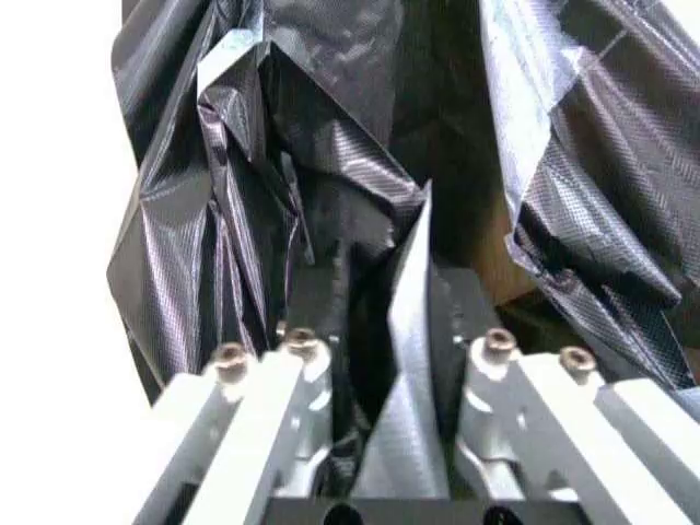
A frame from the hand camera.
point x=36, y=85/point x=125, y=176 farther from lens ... Point x=125, y=176
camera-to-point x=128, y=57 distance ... 14 cm
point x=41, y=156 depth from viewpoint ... 20 cm
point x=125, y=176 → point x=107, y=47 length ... 6 cm
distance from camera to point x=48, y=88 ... 19 cm
